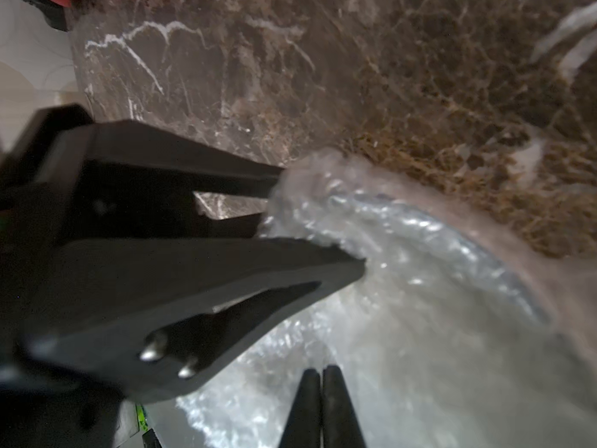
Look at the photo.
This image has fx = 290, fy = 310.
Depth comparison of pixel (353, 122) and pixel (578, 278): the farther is pixel (353, 122).
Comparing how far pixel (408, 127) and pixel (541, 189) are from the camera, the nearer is pixel (541, 189).
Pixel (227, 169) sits 3.8 inches from the camera.
